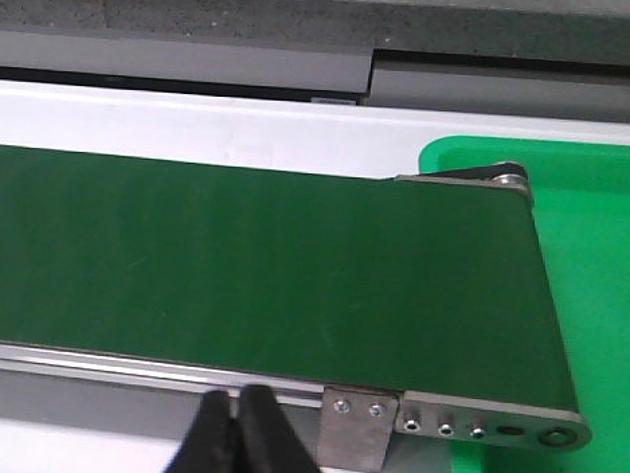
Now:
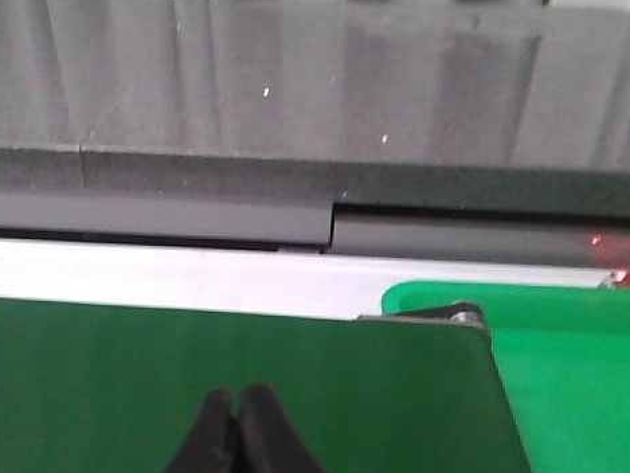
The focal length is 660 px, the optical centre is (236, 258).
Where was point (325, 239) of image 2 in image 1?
[363, 89]
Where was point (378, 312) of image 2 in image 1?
[415, 171]
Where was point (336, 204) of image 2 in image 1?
[377, 51]
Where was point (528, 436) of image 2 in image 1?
[557, 298]
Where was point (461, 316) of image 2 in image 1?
[504, 178]
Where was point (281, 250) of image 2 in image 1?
[315, 100]
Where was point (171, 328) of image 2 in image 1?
[201, 184]
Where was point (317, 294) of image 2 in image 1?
[351, 150]
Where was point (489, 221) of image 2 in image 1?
[541, 71]
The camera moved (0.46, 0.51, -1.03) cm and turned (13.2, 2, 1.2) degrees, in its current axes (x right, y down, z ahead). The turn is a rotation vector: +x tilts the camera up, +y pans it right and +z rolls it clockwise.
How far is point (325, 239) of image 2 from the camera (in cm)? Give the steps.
In image 1: (363, 89)
Lens distortion: small
Without the rotation = (363, 89) rotated by (-13.2, -2, -1.2) degrees = (334, 243)
Disparity in x = 334 - 325 = 9 px, too small to triangulate
Depth ≈ 59.4 cm
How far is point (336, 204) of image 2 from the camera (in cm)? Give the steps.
In image 1: (377, 51)
Lens distortion: small
Without the rotation = (377, 51) rotated by (-13.2, -2, -1.2) degrees = (345, 208)
Disparity in x = 345 - 336 = 9 px, too small to triangulate
Depth ≈ 57.9 cm
